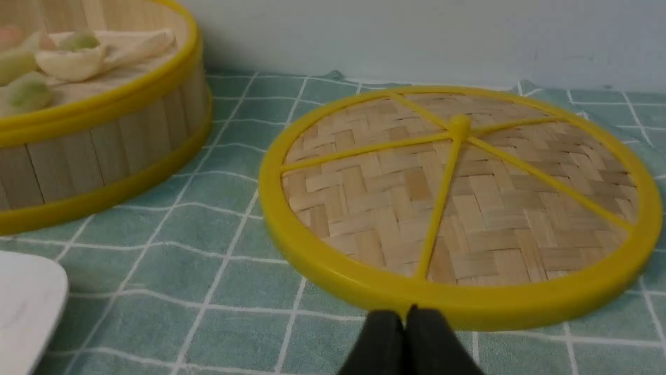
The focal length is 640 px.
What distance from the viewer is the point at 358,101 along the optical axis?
1.649 ft

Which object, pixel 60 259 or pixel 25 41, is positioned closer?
pixel 60 259

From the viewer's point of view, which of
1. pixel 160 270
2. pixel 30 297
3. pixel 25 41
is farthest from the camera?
pixel 25 41

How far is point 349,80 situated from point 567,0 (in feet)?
0.649

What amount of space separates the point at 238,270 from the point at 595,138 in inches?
10.12

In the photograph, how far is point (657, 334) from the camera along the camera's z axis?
1.033ft

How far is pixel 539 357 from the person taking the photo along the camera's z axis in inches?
12.01

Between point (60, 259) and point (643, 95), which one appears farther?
point (643, 95)

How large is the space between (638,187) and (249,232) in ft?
0.798

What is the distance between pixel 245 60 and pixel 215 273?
28.4 centimetres

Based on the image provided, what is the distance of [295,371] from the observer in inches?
12.05

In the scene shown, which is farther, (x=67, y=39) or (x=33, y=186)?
(x=67, y=39)

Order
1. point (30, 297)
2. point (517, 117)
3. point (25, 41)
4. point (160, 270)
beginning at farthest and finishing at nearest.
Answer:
point (25, 41), point (517, 117), point (160, 270), point (30, 297)

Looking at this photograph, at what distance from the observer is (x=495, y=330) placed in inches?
12.63

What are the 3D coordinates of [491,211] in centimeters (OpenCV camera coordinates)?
(9.2, 1.4, 36.3)

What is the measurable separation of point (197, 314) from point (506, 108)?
27.1cm

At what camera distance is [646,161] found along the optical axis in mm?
440

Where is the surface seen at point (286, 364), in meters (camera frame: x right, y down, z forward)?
(-0.022, 0.085, 0.310)

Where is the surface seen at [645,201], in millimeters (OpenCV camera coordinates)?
(189, 8, 375)

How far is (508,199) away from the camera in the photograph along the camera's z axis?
37.0 cm

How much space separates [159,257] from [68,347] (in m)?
0.073

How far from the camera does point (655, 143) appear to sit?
1.553 feet

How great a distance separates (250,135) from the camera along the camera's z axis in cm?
49.5
